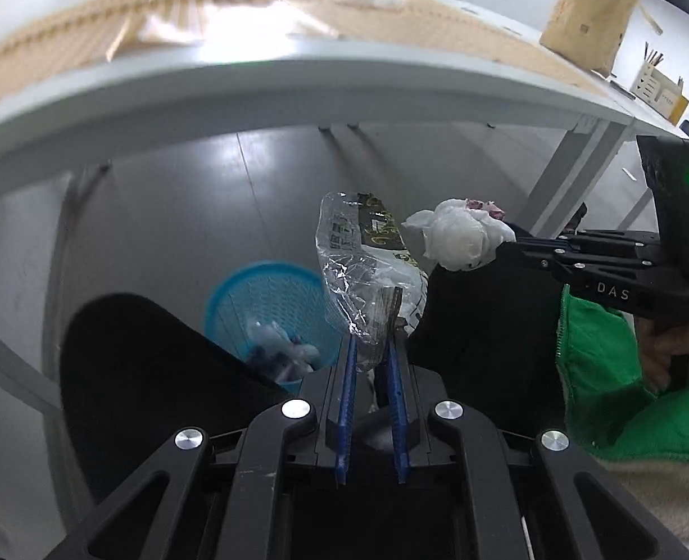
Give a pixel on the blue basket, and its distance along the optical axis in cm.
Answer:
(265, 306), 76.9 cm

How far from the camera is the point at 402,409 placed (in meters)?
0.09

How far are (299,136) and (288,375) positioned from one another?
1129 millimetres

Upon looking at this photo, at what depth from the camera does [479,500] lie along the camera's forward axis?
5.3 centimetres

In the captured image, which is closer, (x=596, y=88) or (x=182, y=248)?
(x=596, y=88)

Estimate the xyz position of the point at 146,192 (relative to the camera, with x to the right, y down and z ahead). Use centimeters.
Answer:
(-74.3, -31.4, 110.3)

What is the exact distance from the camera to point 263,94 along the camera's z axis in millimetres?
199

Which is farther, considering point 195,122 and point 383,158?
point 383,158

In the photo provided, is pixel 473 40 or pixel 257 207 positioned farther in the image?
pixel 257 207

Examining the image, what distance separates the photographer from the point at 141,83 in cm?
15.2

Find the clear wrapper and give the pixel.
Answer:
(361, 266)

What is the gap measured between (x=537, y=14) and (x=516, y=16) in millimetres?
284

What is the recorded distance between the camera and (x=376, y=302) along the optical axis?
0.454 ft

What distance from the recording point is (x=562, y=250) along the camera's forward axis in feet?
0.66

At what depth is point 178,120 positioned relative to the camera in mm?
189

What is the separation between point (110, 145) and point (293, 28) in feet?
0.58

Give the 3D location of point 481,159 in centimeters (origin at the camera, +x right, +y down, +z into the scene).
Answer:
(71.6, -63.0, 162.8)

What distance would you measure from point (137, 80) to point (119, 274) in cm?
92.7

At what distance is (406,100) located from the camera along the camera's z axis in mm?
250
